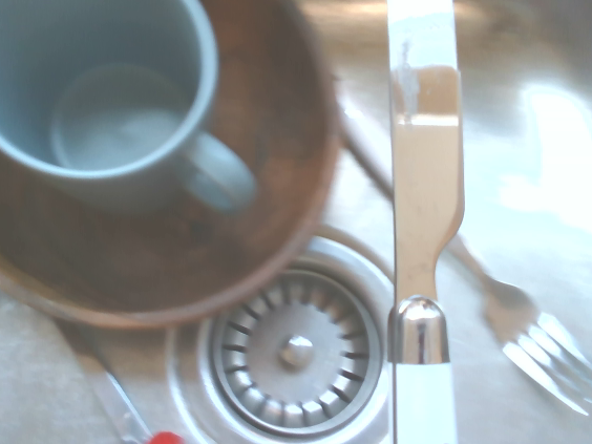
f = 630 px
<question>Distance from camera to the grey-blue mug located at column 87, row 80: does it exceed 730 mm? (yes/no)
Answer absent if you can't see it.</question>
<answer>no</answer>
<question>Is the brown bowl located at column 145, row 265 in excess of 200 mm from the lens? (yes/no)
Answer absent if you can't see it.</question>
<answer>yes</answer>
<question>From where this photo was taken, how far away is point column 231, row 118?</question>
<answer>About 317 mm from the camera.</answer>
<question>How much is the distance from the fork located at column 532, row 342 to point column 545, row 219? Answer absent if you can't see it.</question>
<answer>Just about 61 mm.</answer>
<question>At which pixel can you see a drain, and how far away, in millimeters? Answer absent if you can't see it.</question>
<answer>column 297, row 351, 295 mm</answer>
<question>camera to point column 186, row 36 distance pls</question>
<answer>Point column 186, row 36 sits about 261 mm away.</answer>
